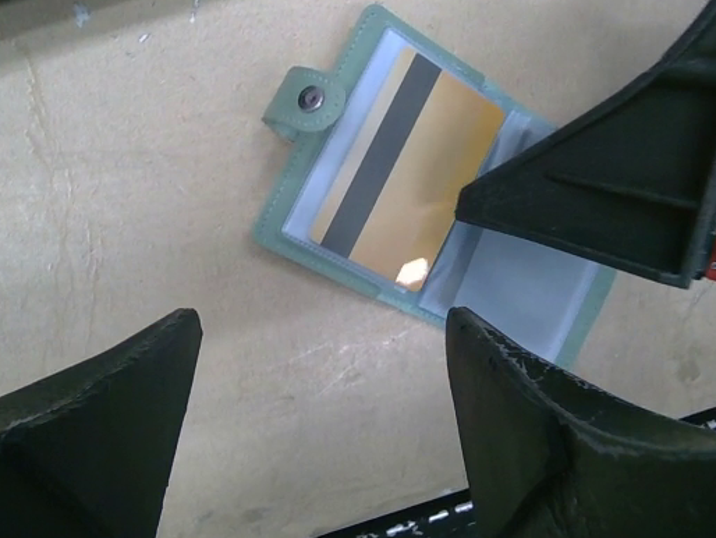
As seen in the photo, from the gripper the orange-tan credit card is off to the right.
The sideways direction that takes the gripper toward the card holder seen at (x=397, y=127) is right.
